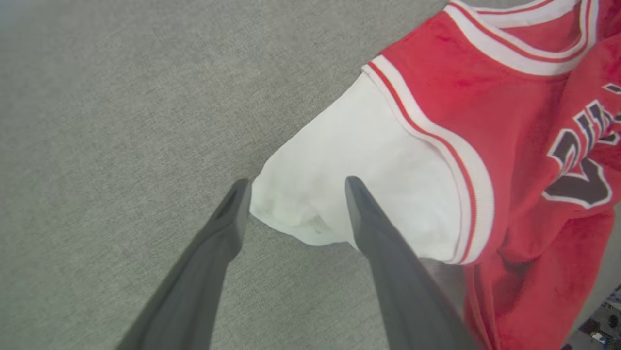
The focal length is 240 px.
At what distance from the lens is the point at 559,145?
128 mm

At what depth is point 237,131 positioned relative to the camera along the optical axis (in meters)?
0.166

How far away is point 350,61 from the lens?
0.176 m

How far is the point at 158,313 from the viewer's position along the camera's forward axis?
5.3 cm

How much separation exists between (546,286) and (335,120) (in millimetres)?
159

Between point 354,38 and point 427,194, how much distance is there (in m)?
0.127

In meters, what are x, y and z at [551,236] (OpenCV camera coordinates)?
(0.138, 0.039, 0.130)

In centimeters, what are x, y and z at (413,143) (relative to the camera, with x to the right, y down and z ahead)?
(6.7, -1.6, 15.5)

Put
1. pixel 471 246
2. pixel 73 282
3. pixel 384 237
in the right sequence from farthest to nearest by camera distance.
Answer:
pixel 73 282 > pixel 471 246 > pixel 384 237

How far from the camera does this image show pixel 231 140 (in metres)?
0.165

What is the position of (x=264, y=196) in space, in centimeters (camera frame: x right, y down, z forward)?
(-3.0, 1.9, 15.7)

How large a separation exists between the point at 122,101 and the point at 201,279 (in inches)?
6.59

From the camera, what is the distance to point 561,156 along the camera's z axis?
0.127m

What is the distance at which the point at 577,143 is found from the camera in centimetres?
12.6

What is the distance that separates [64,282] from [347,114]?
22.2 centimetres

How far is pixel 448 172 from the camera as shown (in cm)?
12.8

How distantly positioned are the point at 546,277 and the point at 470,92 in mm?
123

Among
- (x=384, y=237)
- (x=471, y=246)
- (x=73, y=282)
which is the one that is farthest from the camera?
(x=73, y=282)

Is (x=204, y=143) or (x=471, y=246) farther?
(x=204, y=143)

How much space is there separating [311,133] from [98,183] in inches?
5.88

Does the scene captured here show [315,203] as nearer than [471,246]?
No

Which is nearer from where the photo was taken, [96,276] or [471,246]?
[471,246]

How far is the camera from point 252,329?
0.503ft
